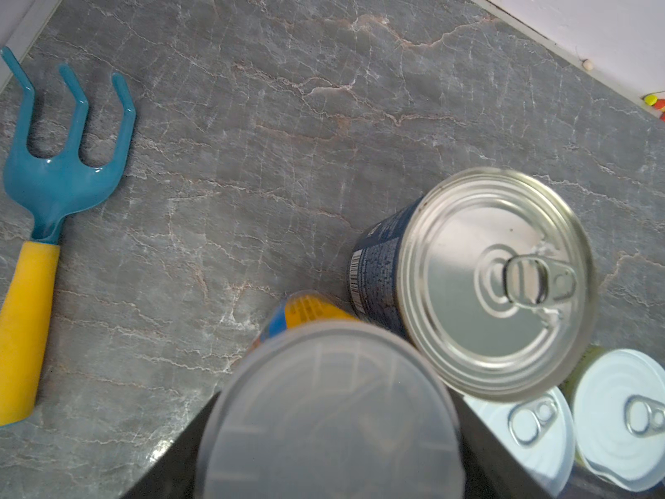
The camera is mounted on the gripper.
Pixel (x=247, y=216) appears at a camera distance of 20.7 centimetres.
Weighing pixel (x=181, y=470) against pixel (x=430, y=25) for camera distance, the nearer is pixel (x=181, y=470).
The direct distance between pixel (x=430, y=25) and pixel (x=335, y=43) works out to 8.7 centimetres.
The depth of pixel (x=435, y=173) is 23.1 centimetres.
In this photo, of pixel (x=335, y=43) and pixel (x=55, y=172), the one closer to the camera is pixel (x=55, y=172).
The estimated distance from pixel (x=106, y=115) to pixel (x=181, y=470) is 22.8 centimetres.
From the viewpoint of this photo, pixel (x=106, y=115) is 19.8 centimetres away.
